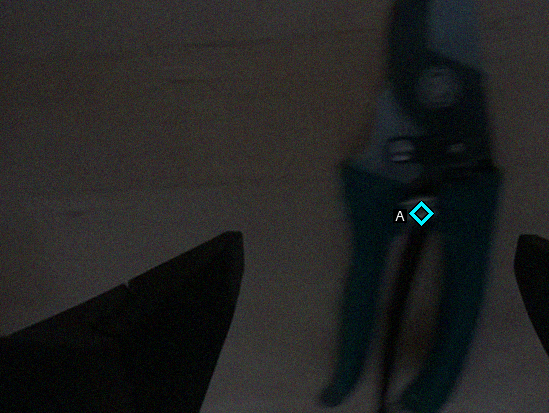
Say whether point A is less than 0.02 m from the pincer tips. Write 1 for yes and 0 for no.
0
